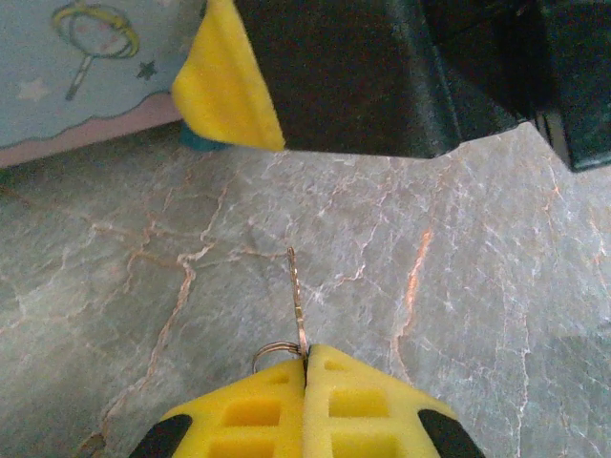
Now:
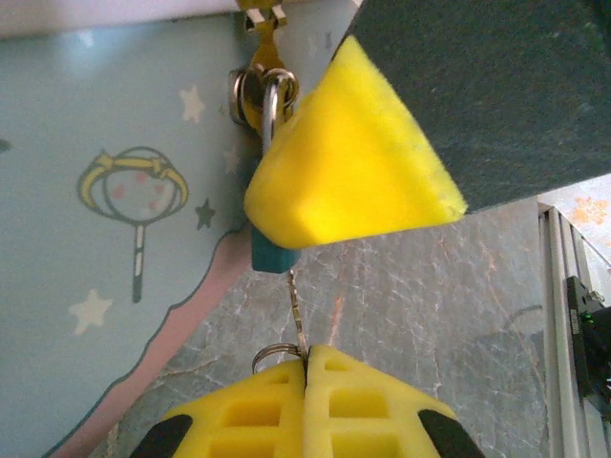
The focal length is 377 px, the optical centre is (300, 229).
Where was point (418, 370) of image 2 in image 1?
[506, 329]
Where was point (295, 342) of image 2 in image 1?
[376, 260]
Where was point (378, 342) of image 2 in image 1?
[465, 287]
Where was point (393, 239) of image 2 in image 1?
[492, 192]
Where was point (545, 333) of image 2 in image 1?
out of view
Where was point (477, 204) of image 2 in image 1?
moved
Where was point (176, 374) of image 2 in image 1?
[251, 254]
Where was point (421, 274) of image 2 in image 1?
[519, 235]
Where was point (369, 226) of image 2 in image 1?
moved
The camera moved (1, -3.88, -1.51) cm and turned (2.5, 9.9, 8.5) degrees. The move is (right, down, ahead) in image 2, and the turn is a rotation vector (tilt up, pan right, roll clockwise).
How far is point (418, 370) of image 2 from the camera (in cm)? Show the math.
Match in image 1: (506, 329)
Lens distortion: small
With the camera's turn undone = (506, 329) rotated by (-2.5, -9.9, -8.5) degrees = (442, 313)
Parallax in y = 313 - 370 = -57 px
Pixels from centre = 313 - 229 = 84 px
Depth = (focal length * move down - pixels from centre * move ahead) / parallax = (377 * (-3.88) - 84 * (-1.51)) / (-57) = (-1462.76 - (-126.84)) / (-57) = -1335.92 / (-57) = 23.4 cm
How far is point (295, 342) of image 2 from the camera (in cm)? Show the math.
Match in image 1: (376, 260)
Lens distortion: small
With the camera's turn undone = (376, 260) rotated by (-2.5, -9.9, -8.5) degrees = (315, 269)
Parallax in y = 269 - 342 = -73 px
Pixels from centre = 269 - 229 = 40 px
Depth = (focal length * move down - pixels from centre * move ahead) / parallax = (377 * (-3.88) - 40 * (-1.51)) / (-73) = (-1462.76 - (-60.4)) / (-73) = -1402.36 / (-73) = 19.2 cm
